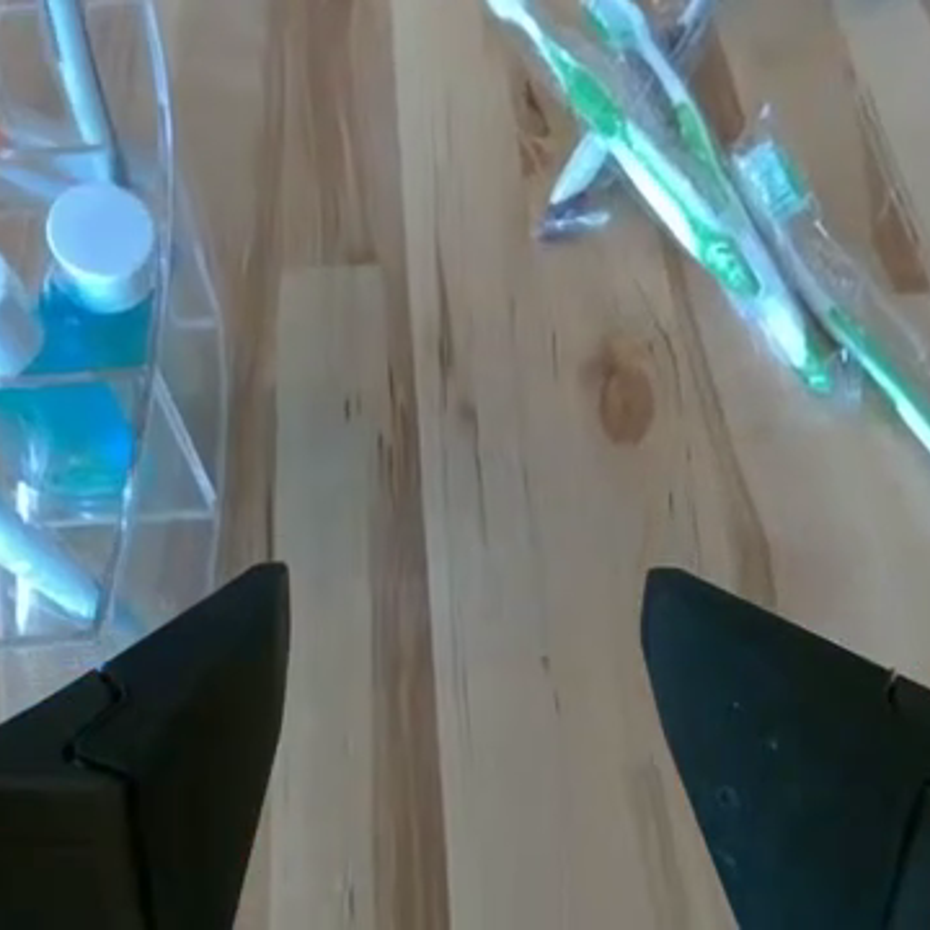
Left of the end effector or right of it, where's the toothbrush seen at (x=778, y=189)?
right
Estimate the vertical offset, in the gripper frame, from the end-effector axis to the toothbrush seen at (x=778, y=189). Report lengths in cm. Digits only. Use signs: + is up.
4.9
Looking down the gripper's axis, how far ahead of the tips is the toothbrush seen at (x=778, y=189) (cm)? Digits only.
20.3
